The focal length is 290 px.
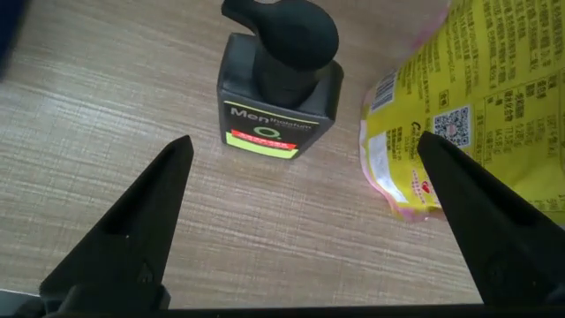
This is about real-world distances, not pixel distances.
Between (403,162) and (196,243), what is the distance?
0.17 m

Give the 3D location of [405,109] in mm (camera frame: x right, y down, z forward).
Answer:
(97, -38, 222)

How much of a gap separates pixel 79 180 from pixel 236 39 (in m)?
0.16

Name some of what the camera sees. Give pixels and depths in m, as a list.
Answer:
- pump bottle (275, 106): 0.154 m
- yellow packet (481, 97): 0.166 m

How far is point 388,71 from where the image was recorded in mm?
293

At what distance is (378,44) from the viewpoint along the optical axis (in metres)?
0.29

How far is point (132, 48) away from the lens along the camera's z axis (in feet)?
0.79

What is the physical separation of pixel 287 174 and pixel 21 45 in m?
0.23

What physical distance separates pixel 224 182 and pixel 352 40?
192 mm

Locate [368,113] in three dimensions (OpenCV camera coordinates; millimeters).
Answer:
(81, -41, 265)

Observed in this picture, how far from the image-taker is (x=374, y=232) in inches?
9.98

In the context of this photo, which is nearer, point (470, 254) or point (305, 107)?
point (470, 254)

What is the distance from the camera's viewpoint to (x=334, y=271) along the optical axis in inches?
9.38

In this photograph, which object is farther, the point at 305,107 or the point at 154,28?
the point at 154,28

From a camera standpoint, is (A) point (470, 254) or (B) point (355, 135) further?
(B) point (355, 135)

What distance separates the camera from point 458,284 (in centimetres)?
25.9

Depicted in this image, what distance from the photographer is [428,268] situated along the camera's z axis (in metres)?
0.26

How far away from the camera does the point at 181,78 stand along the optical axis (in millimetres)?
245
